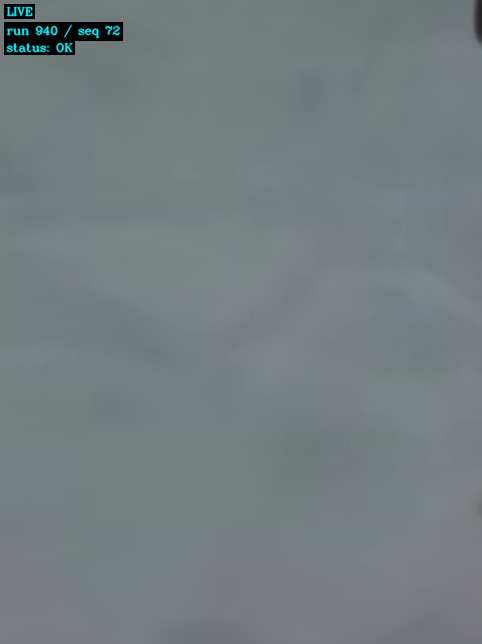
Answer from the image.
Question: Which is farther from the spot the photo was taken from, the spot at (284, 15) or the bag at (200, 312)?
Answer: The bag at (200, 312) lies farther out.

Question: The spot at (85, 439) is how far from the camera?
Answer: About 9.8 inches.

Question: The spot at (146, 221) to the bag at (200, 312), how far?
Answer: I'd say 0.9 inches.

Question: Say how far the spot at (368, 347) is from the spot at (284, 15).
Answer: approx 2.9 inches

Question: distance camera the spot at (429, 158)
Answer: I'd say 7.9 inches.

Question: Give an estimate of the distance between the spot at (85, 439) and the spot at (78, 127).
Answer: Best guess: 2.9 inches.

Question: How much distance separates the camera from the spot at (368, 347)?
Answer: The camera is 9.3 inches from the spot at (368, 347).

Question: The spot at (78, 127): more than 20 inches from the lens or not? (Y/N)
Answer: N

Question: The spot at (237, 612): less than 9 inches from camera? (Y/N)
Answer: N

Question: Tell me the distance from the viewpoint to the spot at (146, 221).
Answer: It's 8.2 inches away.

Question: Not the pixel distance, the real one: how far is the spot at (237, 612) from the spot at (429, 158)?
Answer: They're about 5.0 inches apart.

